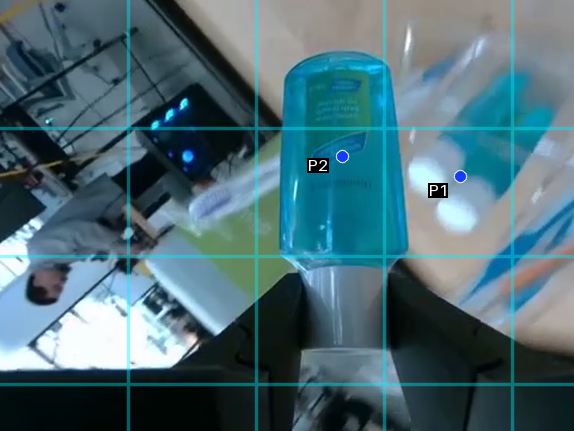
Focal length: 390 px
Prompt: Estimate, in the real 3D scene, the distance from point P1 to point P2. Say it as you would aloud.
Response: One hundred nine millimetres.

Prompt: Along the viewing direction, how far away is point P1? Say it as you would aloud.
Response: One hundred ninety-one millimetres.

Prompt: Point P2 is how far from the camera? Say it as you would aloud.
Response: One hundred ten millimetres.

